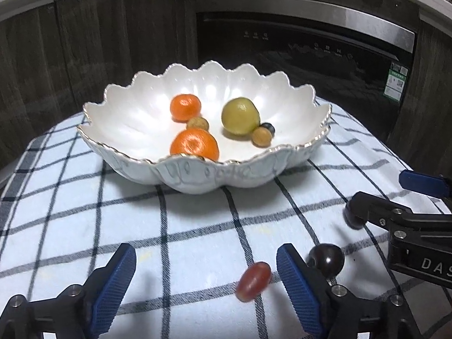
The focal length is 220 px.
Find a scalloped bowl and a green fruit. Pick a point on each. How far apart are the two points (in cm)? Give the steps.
Scalloped bowl: at (131, 130), depth ≈ 27.8 cm
Green fruit: at (239, 117), depth ≈ 24.4 cm
Offset in the image plane ≈ 13.8 cm
Depth offset = 27.8 − 24.4 = 3.4 cm
Total distance = √(offset in the image plane² + depth offset²) = √(13.8² + 3.4²) = 14.2 cm
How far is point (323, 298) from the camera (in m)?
0.068
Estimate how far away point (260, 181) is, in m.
0.173
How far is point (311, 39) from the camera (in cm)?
38.7
